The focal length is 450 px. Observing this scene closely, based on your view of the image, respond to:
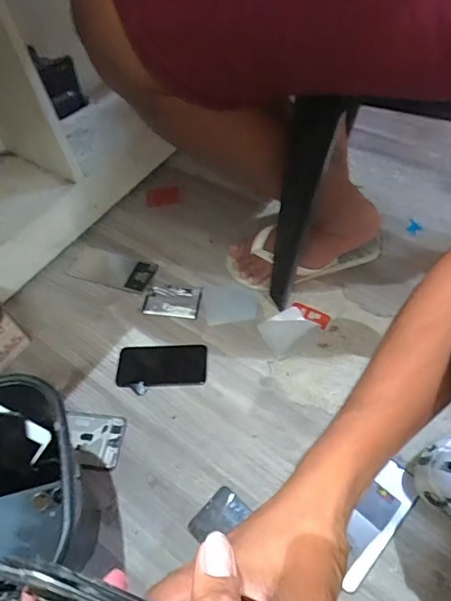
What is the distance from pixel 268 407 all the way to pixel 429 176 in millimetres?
598

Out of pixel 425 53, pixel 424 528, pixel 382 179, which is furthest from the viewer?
pixel 382 179

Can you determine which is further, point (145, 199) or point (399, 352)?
point (145, 199)

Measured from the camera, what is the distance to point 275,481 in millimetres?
586

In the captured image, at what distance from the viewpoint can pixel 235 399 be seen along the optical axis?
0.660m

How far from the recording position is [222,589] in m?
0.212

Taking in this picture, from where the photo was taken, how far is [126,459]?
0.620 metres

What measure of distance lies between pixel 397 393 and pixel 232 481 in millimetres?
343

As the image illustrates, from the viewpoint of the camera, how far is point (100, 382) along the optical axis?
69.2 centimetres

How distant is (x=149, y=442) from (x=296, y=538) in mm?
401

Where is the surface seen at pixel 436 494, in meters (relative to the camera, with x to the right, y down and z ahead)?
(0.245, 0.226, 0.524)

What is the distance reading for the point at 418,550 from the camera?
0.525 m

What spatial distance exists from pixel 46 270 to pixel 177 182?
1.115 ft

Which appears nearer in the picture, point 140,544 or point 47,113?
point 140,544

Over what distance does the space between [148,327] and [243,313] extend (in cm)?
15.9

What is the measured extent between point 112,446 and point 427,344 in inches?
18.28

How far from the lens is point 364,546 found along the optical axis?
0.535 meters

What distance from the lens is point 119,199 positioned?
0.949 m

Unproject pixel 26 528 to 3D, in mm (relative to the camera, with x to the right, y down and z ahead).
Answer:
(-205, 235, 464)

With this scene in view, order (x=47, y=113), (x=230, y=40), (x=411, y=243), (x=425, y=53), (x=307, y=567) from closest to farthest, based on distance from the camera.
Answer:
(x=307, y=567)
(x=425, y=53)
(x=230, y=40)
(x=47, y=113)
(x=411, y=243)

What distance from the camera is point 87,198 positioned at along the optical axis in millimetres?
858

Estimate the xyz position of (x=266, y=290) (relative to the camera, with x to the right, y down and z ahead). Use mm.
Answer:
(69, -18, 761)

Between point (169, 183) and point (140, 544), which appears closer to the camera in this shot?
point (140, 544)
